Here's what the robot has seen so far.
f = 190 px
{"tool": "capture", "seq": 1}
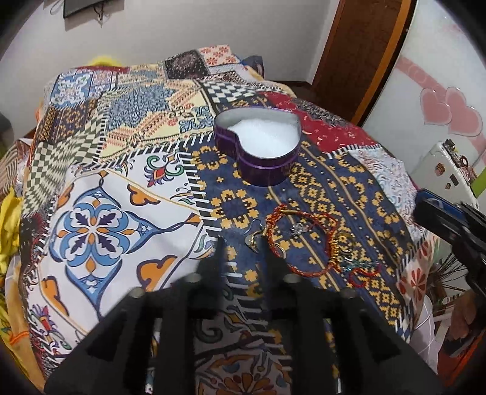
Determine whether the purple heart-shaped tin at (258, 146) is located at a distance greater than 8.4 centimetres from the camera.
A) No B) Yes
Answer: B
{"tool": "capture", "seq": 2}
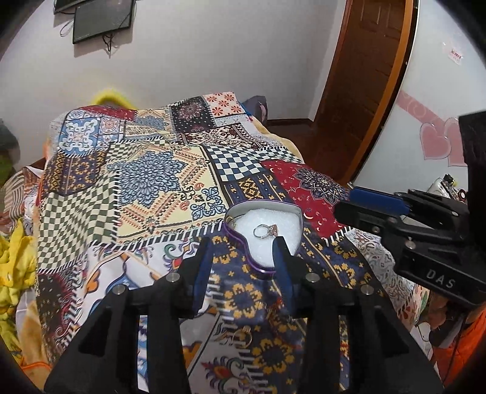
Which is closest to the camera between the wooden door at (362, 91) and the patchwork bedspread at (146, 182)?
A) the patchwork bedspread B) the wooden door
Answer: A
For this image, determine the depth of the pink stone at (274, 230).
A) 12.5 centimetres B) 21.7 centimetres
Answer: B
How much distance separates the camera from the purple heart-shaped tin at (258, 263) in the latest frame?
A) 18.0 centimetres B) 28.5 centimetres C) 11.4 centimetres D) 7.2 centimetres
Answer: A
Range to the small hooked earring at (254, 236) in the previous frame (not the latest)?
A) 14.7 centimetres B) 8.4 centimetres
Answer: A
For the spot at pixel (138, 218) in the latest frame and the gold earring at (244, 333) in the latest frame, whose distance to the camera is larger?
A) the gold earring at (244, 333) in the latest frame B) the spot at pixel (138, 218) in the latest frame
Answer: B
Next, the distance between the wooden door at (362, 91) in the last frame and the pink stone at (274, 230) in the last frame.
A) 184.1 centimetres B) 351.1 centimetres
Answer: A
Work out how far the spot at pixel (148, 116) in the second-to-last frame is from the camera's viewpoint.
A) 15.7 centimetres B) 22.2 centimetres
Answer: B
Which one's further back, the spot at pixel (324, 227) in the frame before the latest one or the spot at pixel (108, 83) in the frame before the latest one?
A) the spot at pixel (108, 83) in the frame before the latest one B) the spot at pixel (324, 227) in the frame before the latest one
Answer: A
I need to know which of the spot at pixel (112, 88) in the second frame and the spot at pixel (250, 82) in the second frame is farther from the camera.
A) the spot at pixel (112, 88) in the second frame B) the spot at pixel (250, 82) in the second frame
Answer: B
